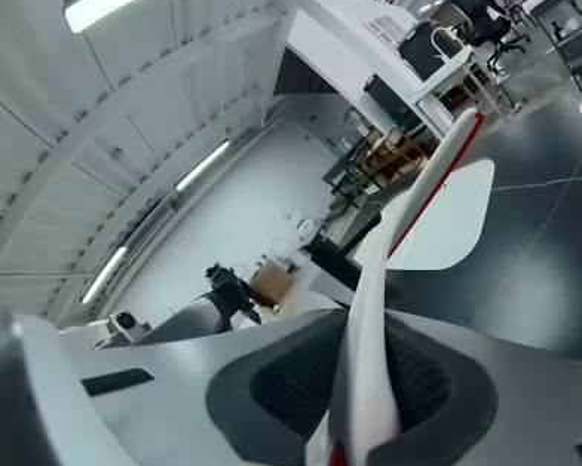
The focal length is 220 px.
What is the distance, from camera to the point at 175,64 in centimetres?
189.3

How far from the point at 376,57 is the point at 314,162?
11.313ft

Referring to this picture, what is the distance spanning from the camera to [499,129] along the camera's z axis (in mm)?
340

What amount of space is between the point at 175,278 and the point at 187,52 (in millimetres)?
4131

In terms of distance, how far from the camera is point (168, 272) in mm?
4754

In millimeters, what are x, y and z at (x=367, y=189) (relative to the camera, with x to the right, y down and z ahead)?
(1211, -701, 3426)

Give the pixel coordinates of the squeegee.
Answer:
[401, 227]

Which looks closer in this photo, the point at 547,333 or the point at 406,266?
the point at 547,333

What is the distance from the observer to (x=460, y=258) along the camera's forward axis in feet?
0.916

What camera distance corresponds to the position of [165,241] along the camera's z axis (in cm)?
477.9

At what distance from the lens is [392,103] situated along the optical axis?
2.436 metres

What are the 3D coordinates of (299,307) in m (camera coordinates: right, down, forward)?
(0.094, 1.138, 3.444)

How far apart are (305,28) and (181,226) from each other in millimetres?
4350

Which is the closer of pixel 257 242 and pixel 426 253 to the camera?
pixel 426 253

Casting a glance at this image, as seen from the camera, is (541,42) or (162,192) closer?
(541,42)

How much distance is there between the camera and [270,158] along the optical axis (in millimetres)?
5170

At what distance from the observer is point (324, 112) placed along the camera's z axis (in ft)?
16.848

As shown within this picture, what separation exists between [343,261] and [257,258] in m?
4.702
